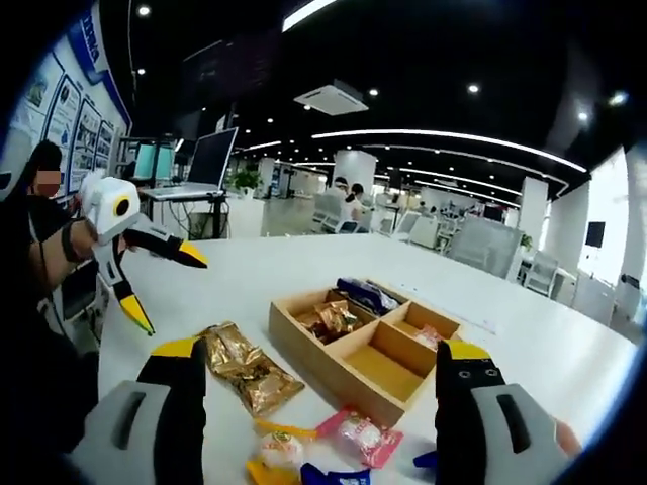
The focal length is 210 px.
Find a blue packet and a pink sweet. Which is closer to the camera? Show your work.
Blue packet: pixel (366, 294), depth ≈ 29.9 cm
Pink sweet: pixel (430, 336), depth ≈ 25.1 cm
Compare the depths: 25.1 < 29.9
Closer to the camera: pink sweet
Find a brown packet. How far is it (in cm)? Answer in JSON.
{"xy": [334, 318], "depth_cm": 25.9}
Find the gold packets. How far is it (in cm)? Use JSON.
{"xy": [243, 367], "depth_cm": 18.5}
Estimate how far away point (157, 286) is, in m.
0.295
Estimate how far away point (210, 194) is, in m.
0.644
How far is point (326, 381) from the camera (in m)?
0.190
